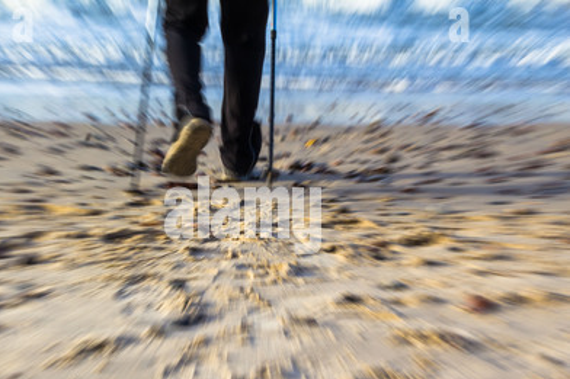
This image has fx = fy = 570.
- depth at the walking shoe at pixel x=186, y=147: 89.8 inches
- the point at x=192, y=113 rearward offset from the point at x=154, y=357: 46.9 inches
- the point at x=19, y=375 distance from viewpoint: 41.4 inches
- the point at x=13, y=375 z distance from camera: 41.4 inches
